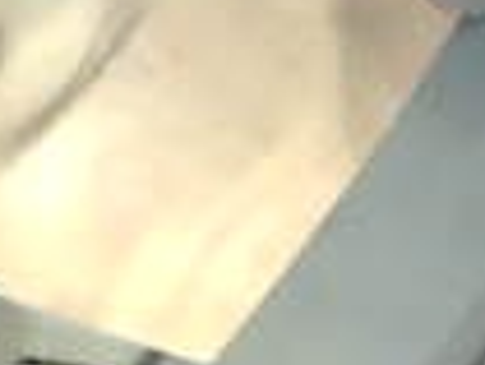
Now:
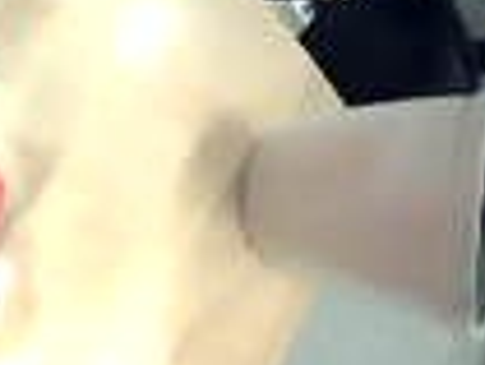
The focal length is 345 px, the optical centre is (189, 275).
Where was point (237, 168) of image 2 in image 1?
out of view
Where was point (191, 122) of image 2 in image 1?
out of view
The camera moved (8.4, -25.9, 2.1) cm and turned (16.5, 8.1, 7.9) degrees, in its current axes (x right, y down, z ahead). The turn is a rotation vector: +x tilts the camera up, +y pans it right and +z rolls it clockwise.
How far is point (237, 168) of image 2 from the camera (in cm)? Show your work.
Same point in image 1: out of view, so can't triangulate
Estimated depth ≈ 32.0 cm
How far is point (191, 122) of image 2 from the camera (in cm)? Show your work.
Same point in image 1: out of view, so can't triangulate
Estimated depth ≈ 28.5 cm
